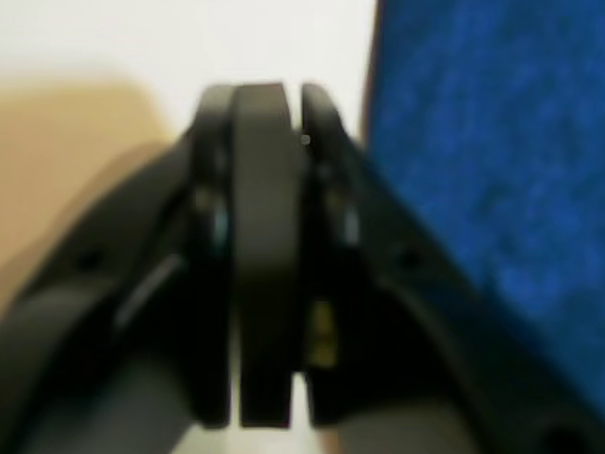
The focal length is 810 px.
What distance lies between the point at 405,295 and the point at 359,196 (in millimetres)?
19

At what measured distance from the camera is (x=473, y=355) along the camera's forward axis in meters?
0.073

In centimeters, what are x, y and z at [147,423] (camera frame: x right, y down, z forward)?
(-1.8, 2.2, 9.1)

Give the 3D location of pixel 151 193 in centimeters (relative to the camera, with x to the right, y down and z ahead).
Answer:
(-1.8, -0.4, 9.6)

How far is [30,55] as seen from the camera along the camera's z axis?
0.132 meters

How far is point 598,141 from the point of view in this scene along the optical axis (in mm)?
145

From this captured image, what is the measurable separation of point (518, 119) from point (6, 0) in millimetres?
90

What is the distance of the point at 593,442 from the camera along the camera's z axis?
0.065 m

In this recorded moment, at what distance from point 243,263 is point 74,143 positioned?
0.174 feet

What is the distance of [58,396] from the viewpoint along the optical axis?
0.224 feet

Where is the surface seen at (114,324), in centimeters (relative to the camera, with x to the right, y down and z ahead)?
(-1.8, 0.9, 7.7)

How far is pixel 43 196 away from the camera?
134 mm

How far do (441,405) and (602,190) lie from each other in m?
0.088

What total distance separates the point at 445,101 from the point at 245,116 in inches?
1.76

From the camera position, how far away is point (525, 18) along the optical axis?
0.141 m

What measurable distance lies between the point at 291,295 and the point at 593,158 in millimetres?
75

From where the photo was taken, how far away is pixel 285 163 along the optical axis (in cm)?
10.3

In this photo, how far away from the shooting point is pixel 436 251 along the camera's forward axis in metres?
0.089
